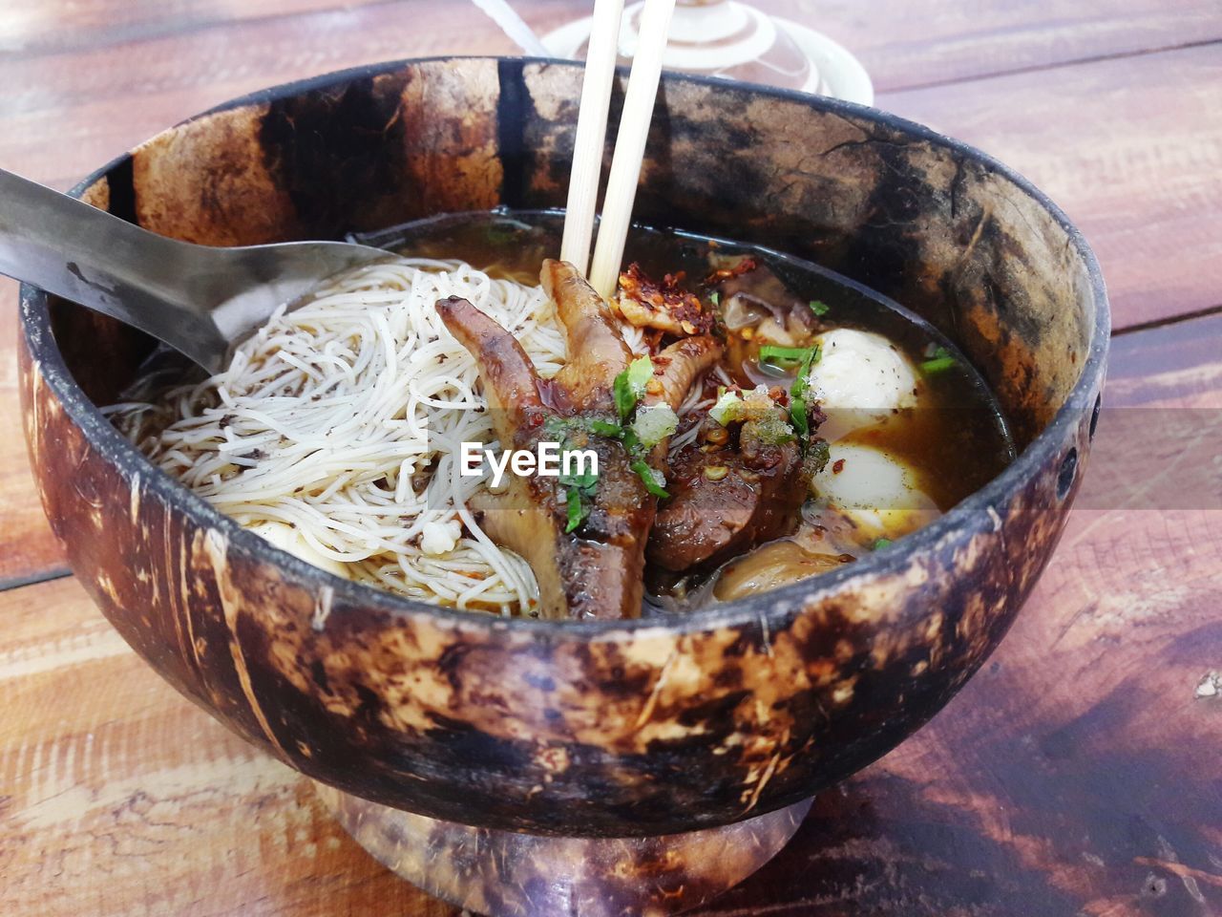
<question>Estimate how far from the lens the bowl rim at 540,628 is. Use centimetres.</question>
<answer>18.6cm</answer>
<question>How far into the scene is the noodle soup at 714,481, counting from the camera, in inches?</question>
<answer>9.9in</answer>
